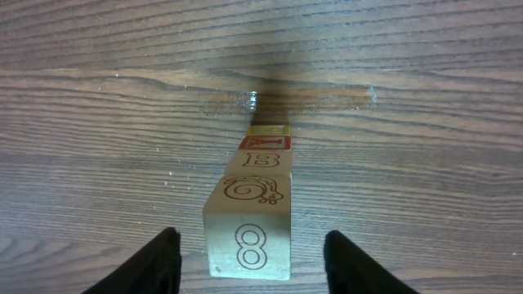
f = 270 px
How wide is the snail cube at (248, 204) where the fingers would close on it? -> 29 mm.
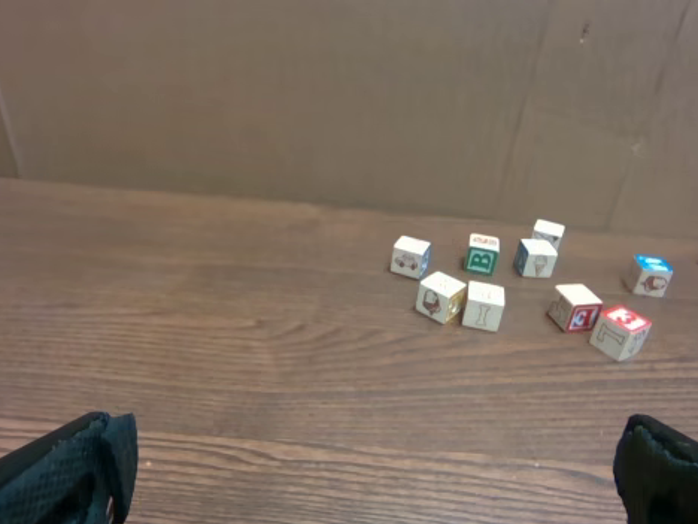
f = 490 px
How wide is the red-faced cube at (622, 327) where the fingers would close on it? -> 39 mm.
